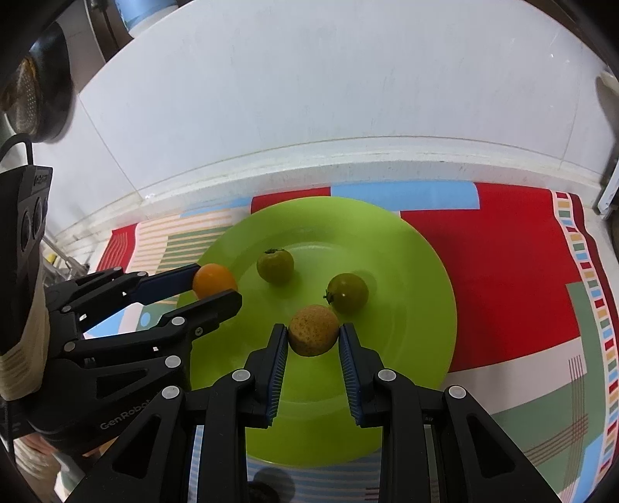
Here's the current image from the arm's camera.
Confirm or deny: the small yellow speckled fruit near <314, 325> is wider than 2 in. no
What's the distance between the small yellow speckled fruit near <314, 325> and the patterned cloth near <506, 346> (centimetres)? 14.7 cm
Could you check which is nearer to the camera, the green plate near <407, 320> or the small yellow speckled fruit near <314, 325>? the small yellow speckled fruit
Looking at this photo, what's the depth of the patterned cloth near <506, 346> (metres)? 0.126 m
